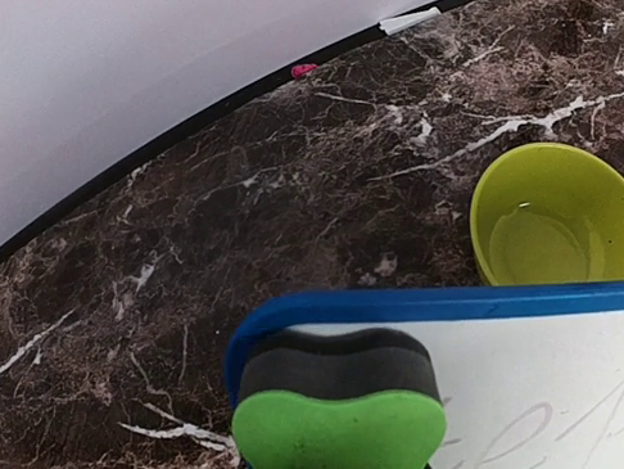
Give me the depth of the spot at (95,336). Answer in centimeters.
27.0 centimeters
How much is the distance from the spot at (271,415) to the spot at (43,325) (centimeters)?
28.4 centimeters
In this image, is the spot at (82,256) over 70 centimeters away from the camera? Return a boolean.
false
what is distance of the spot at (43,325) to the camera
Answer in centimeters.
27.8 centimeters
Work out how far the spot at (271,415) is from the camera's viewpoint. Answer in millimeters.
72 millimeters
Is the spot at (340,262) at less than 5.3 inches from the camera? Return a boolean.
false
